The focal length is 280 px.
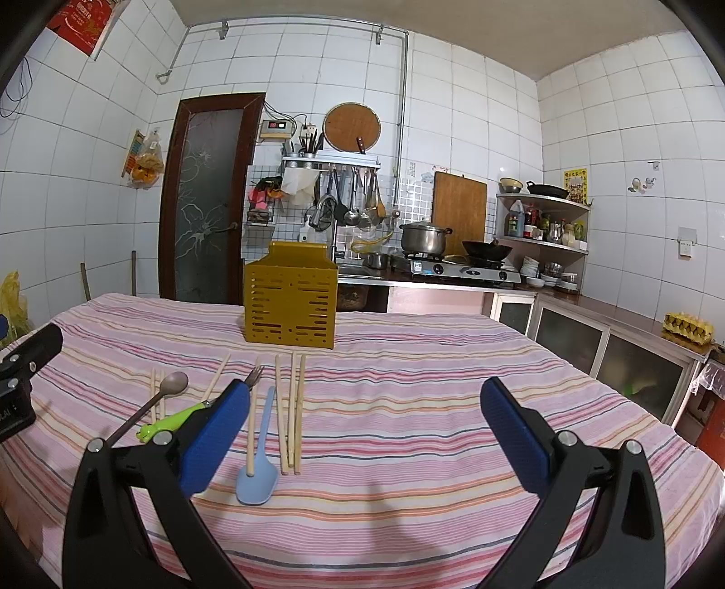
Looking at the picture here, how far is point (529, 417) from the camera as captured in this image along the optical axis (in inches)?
2.97

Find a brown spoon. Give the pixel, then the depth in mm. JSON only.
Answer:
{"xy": [154, 401], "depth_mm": 224}

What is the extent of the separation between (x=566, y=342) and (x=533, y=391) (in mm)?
1248

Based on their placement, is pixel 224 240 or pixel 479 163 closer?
pixel 224 240

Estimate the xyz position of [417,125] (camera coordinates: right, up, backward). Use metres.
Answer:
(0.367, 1.182, -1.637)

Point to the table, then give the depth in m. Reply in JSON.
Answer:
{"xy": [431, 376], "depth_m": 0.370}

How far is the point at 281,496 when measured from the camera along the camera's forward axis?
0.160 metres

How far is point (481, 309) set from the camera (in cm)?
143.9

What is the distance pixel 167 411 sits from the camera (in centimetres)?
22.1

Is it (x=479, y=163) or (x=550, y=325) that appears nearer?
(x=550, y=325)

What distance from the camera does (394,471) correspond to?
0.199 meters

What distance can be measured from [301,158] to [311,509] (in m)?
1.674

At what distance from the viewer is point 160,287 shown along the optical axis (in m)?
1.577

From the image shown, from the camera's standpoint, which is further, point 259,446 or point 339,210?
point 339,210

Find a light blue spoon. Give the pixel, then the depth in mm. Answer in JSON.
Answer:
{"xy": [261, 458], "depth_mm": 195}

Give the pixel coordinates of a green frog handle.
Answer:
(181, 416)

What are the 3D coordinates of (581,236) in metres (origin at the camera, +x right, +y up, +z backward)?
(1.533, 0.428, -1.490)

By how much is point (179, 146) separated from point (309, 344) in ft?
6.109

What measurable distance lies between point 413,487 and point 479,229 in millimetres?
1959

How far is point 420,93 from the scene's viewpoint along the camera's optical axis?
1.583 meters

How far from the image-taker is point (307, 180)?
1.487 meters

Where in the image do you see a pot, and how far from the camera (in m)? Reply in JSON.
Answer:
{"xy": [424, 238], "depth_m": 1.396}
